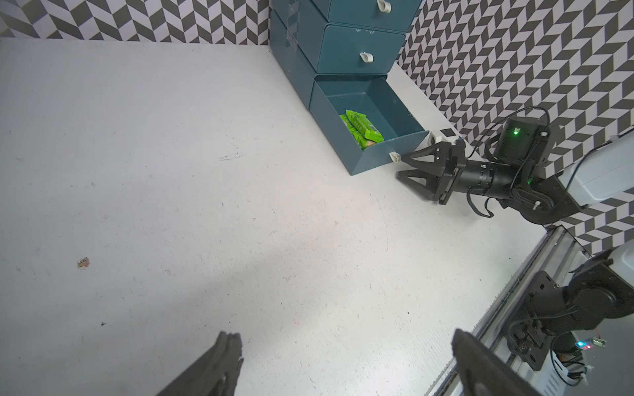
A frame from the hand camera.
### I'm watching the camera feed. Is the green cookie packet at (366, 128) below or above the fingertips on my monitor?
above

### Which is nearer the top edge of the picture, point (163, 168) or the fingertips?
point (163, 168)

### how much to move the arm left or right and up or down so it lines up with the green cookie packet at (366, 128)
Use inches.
right: 2.6 inches, then up: 1.0 inches

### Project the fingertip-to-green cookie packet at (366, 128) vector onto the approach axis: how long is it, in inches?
16.3 inches

